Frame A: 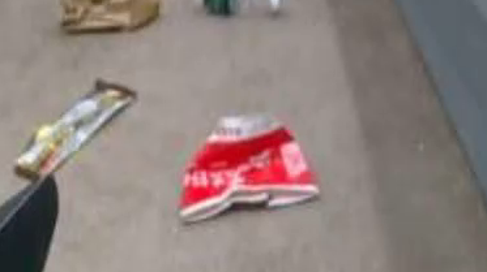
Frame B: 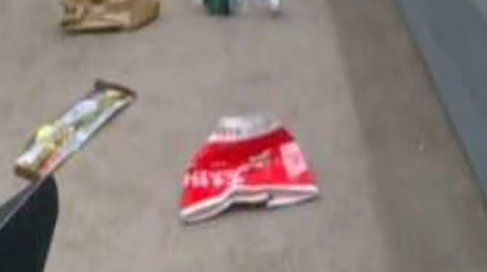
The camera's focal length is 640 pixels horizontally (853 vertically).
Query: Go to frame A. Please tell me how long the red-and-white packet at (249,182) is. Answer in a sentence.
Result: At its longest, the red-and-white packet at (249,182) measures roughly 14.8 centimetres.
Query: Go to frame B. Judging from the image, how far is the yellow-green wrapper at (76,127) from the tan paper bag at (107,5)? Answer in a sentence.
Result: As the crow flies, the yellow-green wrapper at (76,127) to the tan paper bag at (107,5) is 29.9 centimetres.
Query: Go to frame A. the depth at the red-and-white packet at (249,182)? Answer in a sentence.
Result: The scene depth at the red-and-white packet at (249,182) is 76.3 centimetres.
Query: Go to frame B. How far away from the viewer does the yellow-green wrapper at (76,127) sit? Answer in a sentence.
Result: The yellow-green wrapper at (76,127) appears at a camera distance of 90.0 centimetres.
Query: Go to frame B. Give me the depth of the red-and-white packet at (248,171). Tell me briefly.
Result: The depth of the red-and-white packet at (248,171) is 77.5 centimetres.
